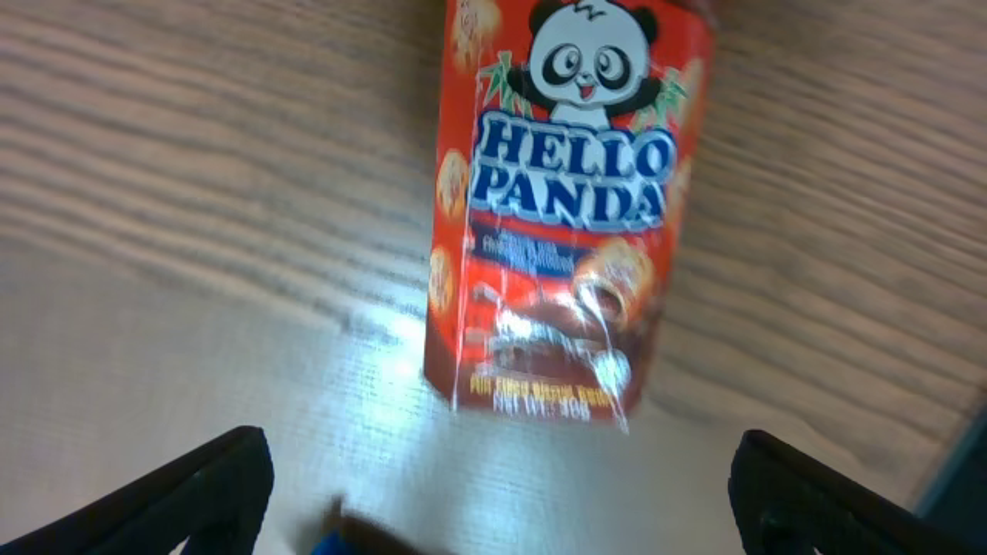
If the end effector wanted to touch the red snack bag at (574, 76), how should it shift along each of its own axes?
Options: right by 0.8 in, then up by 2.5 in, then forward by 2.6 in | right by 0.8 in, then down by 2.5 in, then forward by 2.6 in | left by 0.8 in, then down by 2.5 in, then forward by 2.6 in | left by 0.8 in, then up by 2.5 in, then forward by 2.6 in
right by 0.8 in, then up by 2.5 in, then forward by 2.6 in
